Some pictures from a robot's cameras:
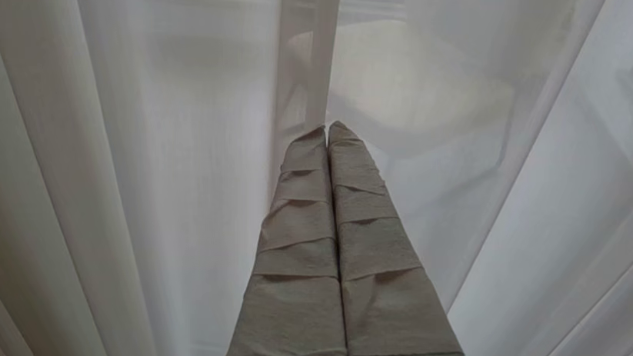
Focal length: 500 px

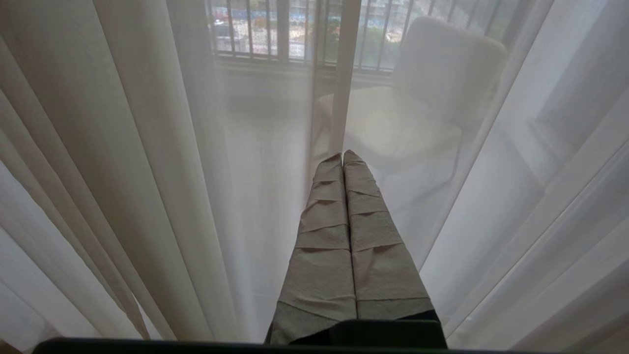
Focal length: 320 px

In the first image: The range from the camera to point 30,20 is 33 cm.
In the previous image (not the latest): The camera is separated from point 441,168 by 45 cm.
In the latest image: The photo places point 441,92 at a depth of 38 cm.
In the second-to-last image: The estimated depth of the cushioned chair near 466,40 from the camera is 36 cm.
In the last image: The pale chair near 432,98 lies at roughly 39 cm from the camera.
